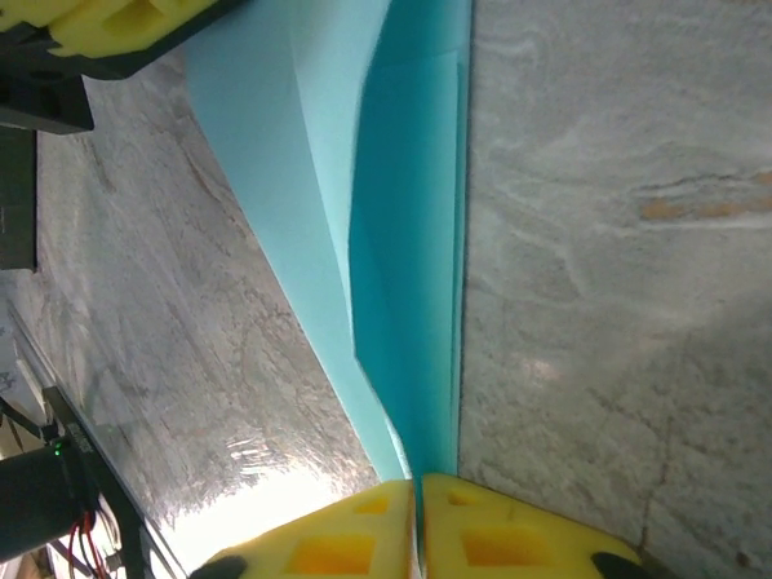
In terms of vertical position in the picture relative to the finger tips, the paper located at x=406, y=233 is further up.
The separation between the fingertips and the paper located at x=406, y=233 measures 4.9 cm.
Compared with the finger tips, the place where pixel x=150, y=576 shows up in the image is lower.
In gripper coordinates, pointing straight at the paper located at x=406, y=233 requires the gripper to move up.
